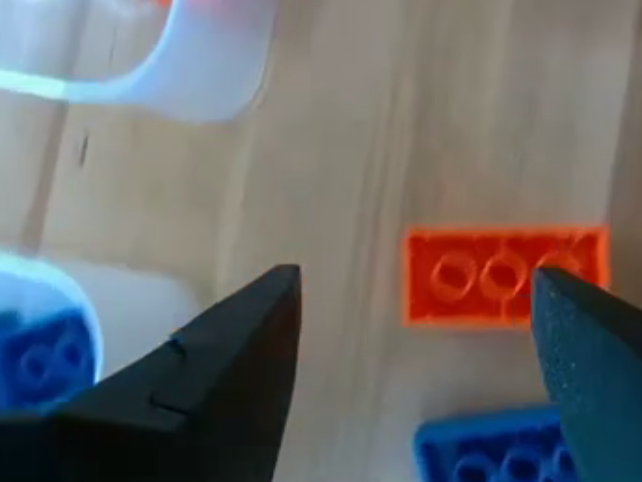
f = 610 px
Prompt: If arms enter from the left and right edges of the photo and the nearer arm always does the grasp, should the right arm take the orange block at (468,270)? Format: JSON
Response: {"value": "yes"}

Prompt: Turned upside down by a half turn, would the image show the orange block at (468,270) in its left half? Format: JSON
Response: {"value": "yes"}

